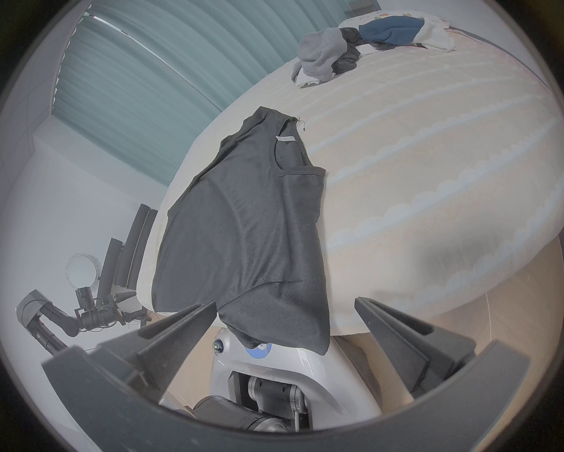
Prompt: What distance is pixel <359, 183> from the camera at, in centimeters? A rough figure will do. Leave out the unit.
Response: 16

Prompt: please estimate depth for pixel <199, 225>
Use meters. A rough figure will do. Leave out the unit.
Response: 0.34

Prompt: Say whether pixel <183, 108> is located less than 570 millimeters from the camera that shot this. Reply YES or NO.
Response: NO.

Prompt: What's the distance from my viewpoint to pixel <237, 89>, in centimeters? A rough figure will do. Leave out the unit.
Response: 112

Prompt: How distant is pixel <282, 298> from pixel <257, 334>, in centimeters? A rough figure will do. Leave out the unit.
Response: 7

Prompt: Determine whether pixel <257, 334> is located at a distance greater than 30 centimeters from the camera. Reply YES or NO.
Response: NO.

